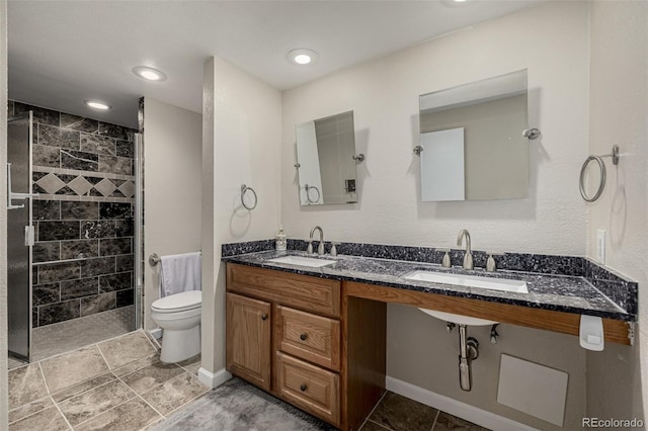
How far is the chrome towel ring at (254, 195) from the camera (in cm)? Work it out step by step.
Edges: (249, 186), (249, 211)
Real size ~ 19.3 cm
Apparent size = 211 - 186 = 25 px
Focal length ~ 280 px
Distance from the camera = focal length * real size / apparent size = 280 * 19.3 / 25 = 216.2 cm
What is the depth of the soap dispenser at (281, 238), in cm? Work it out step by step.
Edges: (281, 225), (281, 251)
Real size ~ 22.1 cm
Apparent size = 251 - 225 = 26 px
Distance from the camera = focal length * real size / apparent size = 280 * 22.1 / 26 = 238.0 cm
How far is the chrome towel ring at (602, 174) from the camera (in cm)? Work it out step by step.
Edges: (615, 144), (585, 201)
Real size ~ 25.8 cm
Apparent size = sqrt((615 - 585)**2 + (201 - 144)**2) = 64 px
Distance from the camera = focal length * real size / apparent size = 280 * 25.8 / 64 = 112.9 cm
